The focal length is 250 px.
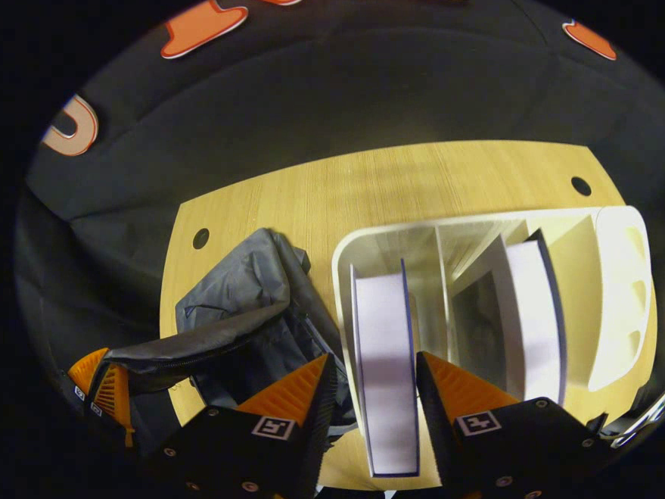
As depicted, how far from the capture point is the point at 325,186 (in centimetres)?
46.7

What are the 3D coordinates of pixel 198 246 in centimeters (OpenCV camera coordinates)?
(-30.9, -1.1, 49.3)

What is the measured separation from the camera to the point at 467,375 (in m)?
0.094

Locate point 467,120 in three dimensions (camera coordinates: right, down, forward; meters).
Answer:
(0.237, -0.281, 0.337)

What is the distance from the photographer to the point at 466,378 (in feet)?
0.299

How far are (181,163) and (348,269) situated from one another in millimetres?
438

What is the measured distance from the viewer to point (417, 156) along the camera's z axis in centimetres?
43.0

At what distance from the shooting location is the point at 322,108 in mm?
332

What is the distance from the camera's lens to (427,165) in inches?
16.40

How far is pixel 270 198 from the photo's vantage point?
49.4 centimetres

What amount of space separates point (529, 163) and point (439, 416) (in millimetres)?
549

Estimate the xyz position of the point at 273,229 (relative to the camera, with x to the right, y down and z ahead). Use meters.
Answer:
(-0.117, -0.044, 0.464)

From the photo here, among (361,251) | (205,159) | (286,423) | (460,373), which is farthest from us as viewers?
(205,159)

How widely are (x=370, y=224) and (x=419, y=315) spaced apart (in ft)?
0.623

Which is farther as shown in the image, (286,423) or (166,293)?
(166,293)

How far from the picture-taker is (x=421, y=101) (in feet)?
1.014

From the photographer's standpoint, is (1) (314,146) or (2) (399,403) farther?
(1) (314,146)

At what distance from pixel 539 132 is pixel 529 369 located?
558mm

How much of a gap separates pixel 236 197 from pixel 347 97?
1.139ft

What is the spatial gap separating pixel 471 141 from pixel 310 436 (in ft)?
1.891

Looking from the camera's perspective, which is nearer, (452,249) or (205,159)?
(452,249)

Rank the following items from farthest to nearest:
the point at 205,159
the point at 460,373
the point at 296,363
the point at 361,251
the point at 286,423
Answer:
the point at 205,159, the point at 296,363, the point at 361,251, the point at 460,373, the point at 286,423

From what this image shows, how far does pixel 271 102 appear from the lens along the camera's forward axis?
313 millimetres
